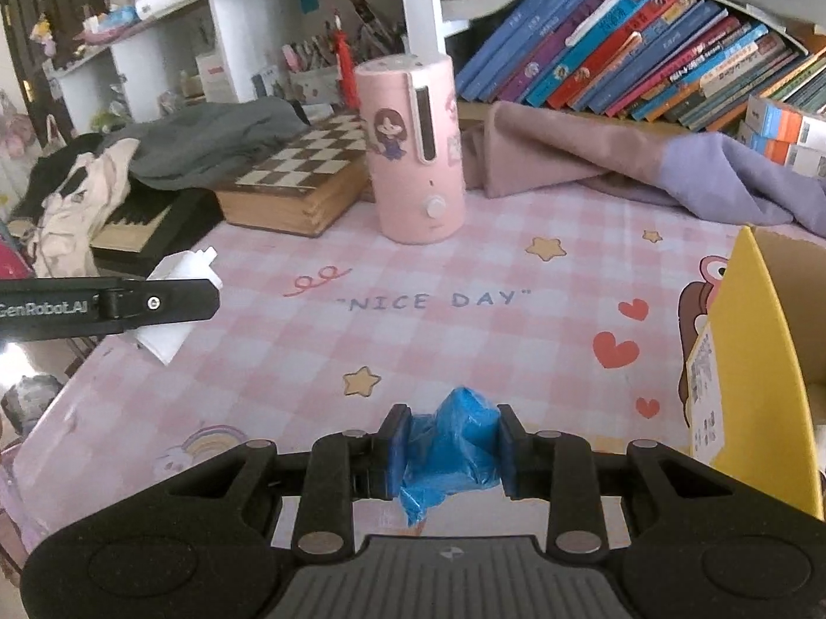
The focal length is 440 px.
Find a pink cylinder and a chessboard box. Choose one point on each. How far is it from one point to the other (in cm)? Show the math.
Pink cylinder: pixel (406, 93), depth ≈ 30.1 cm
Chessboard box: pixel (298, 191), depth ≈ 40.1 cm
Gap in the image plane ≈ 12.4 cm
Depth gap = 40.1 − 30.1 = 10.0 cm
Total distance = √(gap in the image plane² + depth gap²) = √(12.4² + 10.0²) = 15.9 cm
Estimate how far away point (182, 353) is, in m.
0.324
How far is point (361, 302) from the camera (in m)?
0.349
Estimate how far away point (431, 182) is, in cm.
35.8
